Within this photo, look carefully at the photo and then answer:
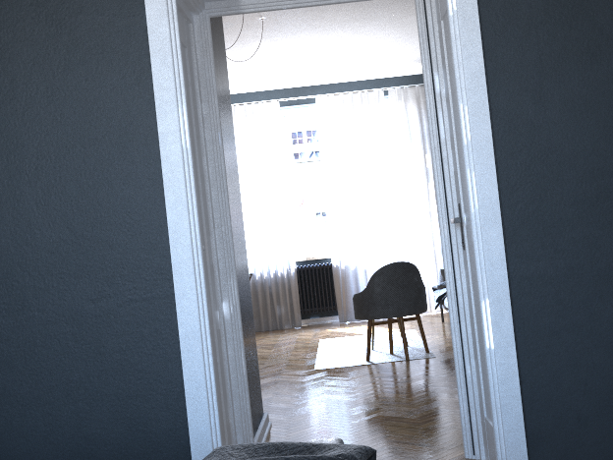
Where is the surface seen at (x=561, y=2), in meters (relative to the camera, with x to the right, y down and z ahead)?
(0.91, -0.82, 3.08)

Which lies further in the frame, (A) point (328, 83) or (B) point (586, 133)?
(A) point (328, 83)

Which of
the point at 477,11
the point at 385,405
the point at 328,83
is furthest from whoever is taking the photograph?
the point at 328,83

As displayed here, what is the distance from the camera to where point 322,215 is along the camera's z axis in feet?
36.1

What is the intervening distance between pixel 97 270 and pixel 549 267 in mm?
1609

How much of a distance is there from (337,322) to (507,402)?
25.1 ft

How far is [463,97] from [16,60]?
160 centimetres

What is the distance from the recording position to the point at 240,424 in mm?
4029

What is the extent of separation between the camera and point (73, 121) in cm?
314

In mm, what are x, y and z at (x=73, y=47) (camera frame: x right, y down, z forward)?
(-834, -653, 3140)

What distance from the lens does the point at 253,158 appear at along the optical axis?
419 inches

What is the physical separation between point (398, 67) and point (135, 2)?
7.58 metres

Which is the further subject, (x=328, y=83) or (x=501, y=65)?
(x=328, y=83)

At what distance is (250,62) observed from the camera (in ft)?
30.4

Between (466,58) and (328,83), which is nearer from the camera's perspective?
(466,58)

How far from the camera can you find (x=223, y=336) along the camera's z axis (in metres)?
3.98

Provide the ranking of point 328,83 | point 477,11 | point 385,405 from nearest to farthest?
point 477,11
point 385,405
point 328,83

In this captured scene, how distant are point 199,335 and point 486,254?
41.4 inches

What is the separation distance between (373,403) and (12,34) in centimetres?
333

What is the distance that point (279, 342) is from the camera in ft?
30.6

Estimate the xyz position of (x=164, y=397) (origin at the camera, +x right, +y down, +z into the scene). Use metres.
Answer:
(-0.50, 0.59, 3.13)

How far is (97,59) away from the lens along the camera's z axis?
10.3 ft

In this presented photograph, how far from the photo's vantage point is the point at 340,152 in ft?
34.6
